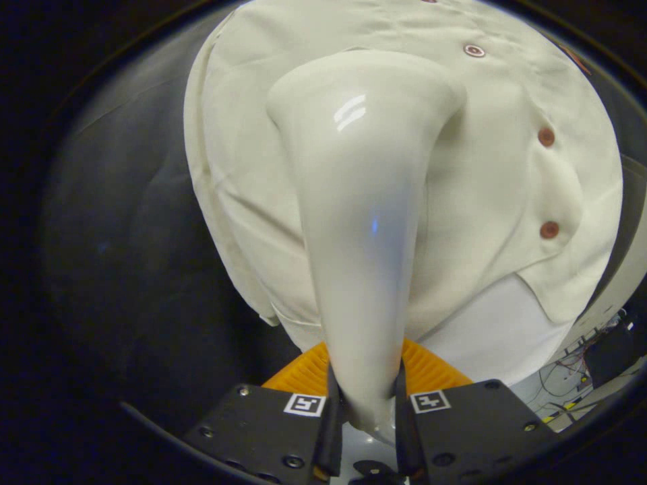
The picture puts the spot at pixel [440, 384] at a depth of 65 millimetres.
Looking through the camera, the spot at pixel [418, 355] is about 94 millimetres away.
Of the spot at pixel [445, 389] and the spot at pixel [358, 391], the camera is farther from the spot at pixel [358, 391].
